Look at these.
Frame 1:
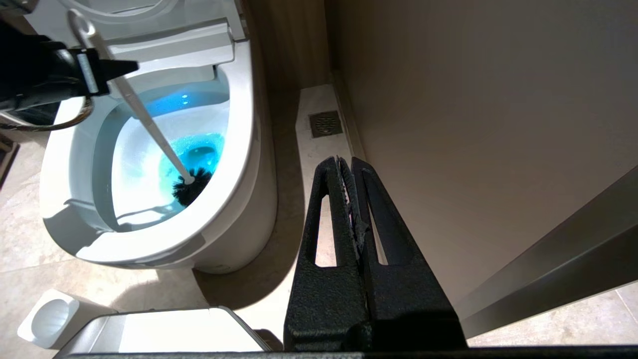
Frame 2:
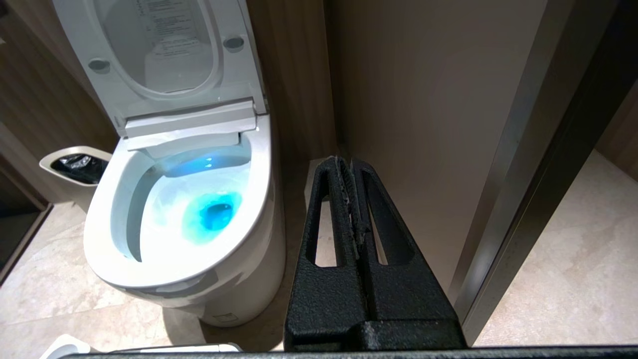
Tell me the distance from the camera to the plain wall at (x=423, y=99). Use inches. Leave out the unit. 13.2
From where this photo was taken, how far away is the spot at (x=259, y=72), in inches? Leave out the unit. 29.9
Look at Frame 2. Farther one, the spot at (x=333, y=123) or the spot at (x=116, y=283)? spot at (x=333, y=123)
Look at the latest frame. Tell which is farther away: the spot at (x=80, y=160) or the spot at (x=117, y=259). spot at (x=80, y=160)
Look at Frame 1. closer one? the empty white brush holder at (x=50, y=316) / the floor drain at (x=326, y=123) empty white brush holder
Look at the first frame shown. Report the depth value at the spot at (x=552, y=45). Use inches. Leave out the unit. 5.7
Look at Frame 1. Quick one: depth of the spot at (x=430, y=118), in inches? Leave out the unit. 13.2
